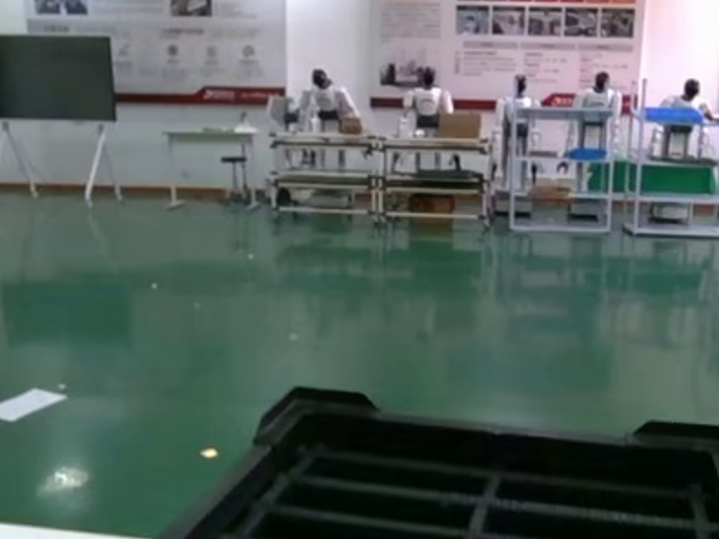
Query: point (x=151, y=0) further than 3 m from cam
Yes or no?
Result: yes
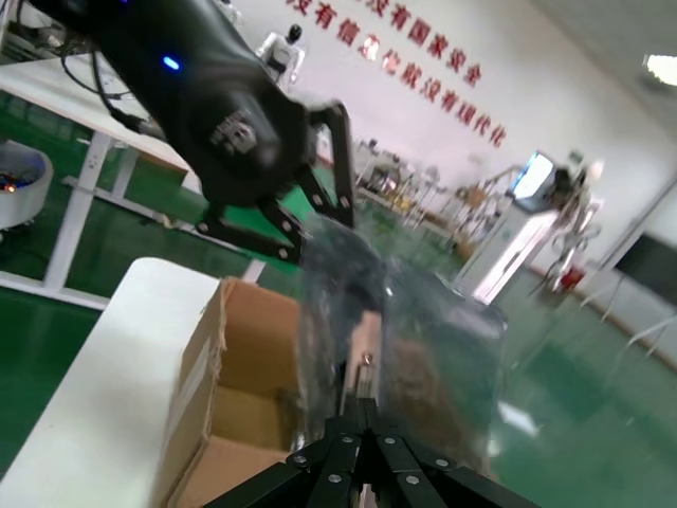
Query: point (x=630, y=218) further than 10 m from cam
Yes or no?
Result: no
